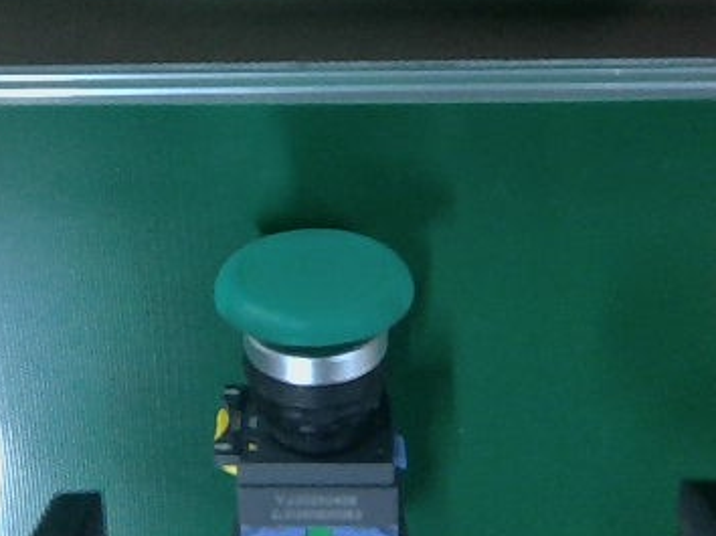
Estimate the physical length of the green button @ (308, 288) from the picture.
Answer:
4.1 cm
